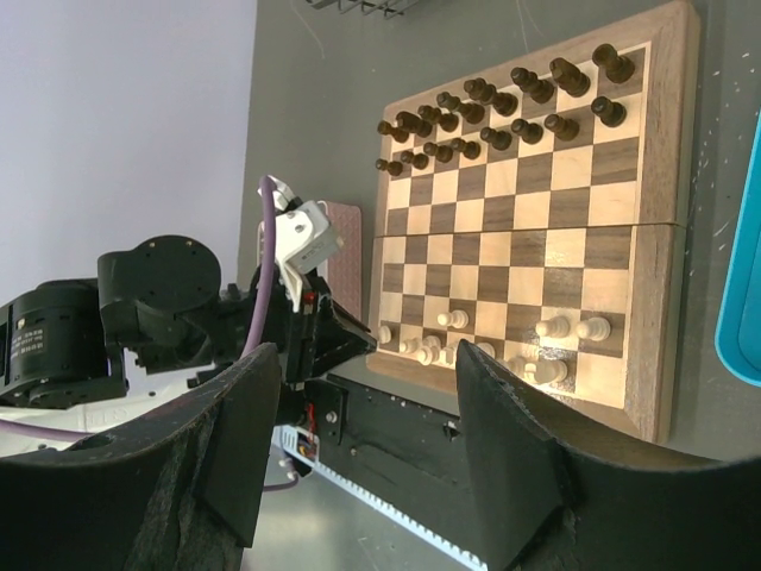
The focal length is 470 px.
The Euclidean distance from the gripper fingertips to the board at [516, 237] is twenty-six centimetres.
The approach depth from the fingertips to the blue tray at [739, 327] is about eight centimetres.
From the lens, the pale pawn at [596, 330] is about thirty-one centimetres away.
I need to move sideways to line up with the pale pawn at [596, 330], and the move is fifteen centimetres to the right.
